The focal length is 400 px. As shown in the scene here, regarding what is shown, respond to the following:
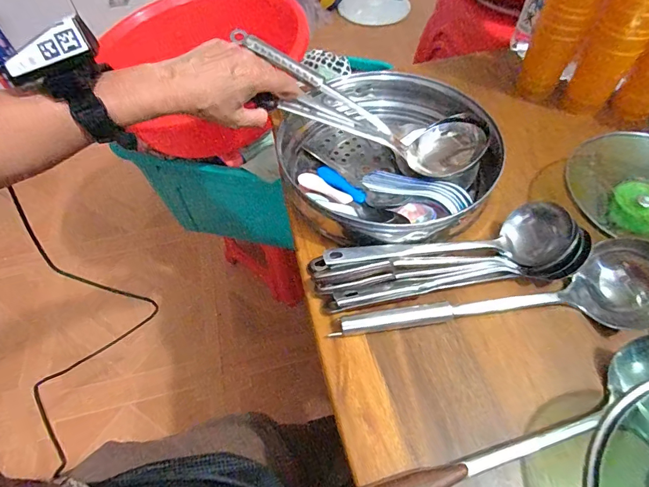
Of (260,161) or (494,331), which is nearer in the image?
(494,331)

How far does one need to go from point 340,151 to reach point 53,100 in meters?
0.309

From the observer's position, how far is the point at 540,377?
0.349 meters

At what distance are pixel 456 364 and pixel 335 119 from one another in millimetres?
301

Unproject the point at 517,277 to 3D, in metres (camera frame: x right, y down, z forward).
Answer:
(0.190, 0.034, 0.393)

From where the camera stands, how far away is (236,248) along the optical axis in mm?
1251

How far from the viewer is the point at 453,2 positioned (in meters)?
0.832

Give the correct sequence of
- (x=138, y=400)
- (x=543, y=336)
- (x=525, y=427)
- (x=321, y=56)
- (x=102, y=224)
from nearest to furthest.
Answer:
(x=525, y=427) < (x=543, y=336) < (x=321, y=56) < (x=138, y=400) < (x=102, y=224)

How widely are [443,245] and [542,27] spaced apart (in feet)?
1.129

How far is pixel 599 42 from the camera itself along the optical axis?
1.577 ft

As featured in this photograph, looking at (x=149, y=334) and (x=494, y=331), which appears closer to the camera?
(x=494, y=331)

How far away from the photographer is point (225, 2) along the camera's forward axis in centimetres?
77.1

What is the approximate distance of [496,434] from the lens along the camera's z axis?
321mm

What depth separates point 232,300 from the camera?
119.3 centimetres

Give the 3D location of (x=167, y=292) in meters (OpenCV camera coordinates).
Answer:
(-0.488, 0.153, 1.237)

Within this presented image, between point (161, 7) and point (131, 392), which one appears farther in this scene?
point (131, 392)

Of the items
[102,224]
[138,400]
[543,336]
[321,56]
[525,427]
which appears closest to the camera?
[525,427]

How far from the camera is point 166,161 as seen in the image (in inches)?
29.10

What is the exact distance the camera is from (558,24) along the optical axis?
0.500m

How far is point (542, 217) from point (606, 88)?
0.252m

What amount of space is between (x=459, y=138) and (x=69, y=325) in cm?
121.0

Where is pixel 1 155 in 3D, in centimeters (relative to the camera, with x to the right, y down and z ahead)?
(-26.8, -7.3, 33.0)

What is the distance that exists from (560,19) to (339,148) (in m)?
0.313
